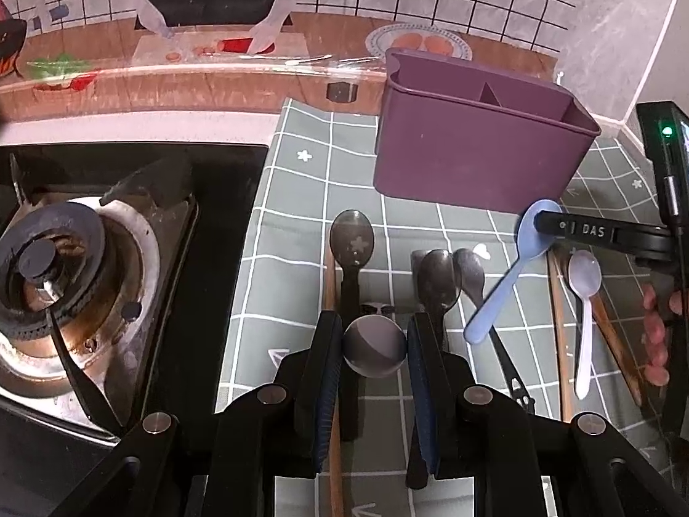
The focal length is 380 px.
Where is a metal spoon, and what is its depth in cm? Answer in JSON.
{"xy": [375, 347], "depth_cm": 11.4}
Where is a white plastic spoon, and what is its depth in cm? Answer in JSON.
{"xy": [585, 291], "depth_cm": 27.4}
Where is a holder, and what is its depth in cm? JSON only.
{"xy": [469, 152], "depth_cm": 29.3}
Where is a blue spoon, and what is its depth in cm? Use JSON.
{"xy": [500, 288], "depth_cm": 27.4}
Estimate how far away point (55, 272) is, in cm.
18.5
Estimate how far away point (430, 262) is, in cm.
27.9
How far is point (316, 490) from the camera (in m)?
0.16
